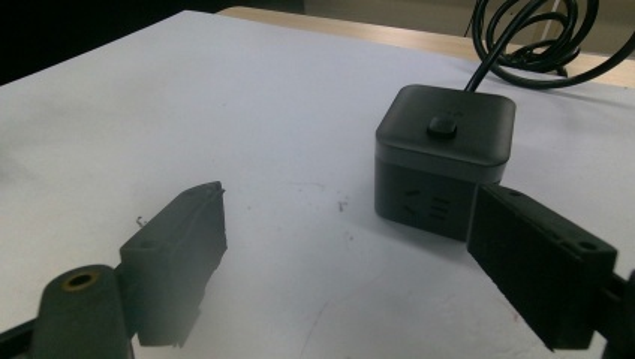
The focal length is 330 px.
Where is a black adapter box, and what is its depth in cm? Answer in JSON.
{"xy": [447, 127], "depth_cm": 15.1}
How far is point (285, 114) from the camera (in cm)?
28.6
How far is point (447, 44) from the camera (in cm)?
39.2
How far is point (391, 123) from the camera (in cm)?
16.3
